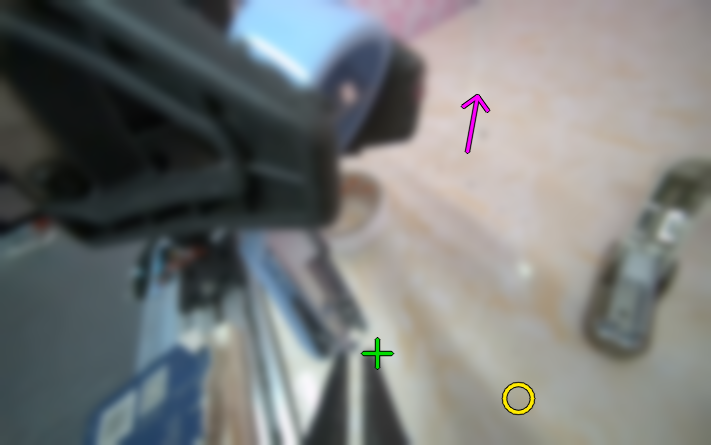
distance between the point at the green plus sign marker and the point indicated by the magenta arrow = 33.8cm
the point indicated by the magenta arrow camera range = 34.4cm
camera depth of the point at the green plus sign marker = 18.3cm
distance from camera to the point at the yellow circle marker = 14.5cm
